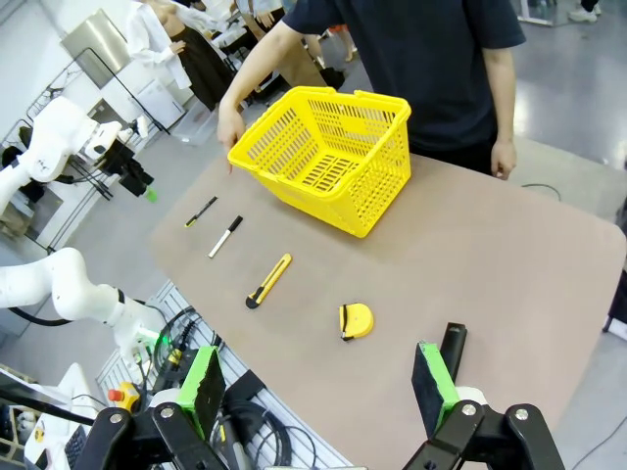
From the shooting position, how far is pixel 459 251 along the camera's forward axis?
0.613 metres

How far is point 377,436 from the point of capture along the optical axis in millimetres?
503

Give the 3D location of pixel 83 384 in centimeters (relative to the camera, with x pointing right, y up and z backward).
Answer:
(-80.3, -49.1, -99.7)

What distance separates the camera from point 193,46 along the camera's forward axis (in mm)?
1931

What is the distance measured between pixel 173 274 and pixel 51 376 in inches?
106.75

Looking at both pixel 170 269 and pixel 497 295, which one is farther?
pixel 170 269

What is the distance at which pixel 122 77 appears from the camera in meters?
3.286

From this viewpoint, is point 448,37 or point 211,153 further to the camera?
point 211,153

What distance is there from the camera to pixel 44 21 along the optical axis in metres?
2.399

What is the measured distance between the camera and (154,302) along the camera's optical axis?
1130mm

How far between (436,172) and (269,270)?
0.425 metres

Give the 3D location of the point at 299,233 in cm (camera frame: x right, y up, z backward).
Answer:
(-3.2, 2.4, -81.1)

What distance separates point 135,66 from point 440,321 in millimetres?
4134

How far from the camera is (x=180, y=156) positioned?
10.666 ft

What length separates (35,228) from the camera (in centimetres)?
316.2

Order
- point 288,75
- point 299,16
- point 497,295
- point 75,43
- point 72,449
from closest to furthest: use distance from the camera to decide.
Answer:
point 497,295 < point 299,16 < point 72,449 < point 288,75 < point 75,43

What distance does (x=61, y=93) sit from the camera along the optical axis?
2.904 meters

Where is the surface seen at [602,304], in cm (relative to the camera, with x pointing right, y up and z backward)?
(47.1, -9.8, -44.0)

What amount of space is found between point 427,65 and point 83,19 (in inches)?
155.61

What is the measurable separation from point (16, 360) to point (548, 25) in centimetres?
645.9

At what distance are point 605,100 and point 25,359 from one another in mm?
5625

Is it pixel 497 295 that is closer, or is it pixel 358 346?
pixel 497 295

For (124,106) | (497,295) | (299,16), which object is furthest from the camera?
(124,106)
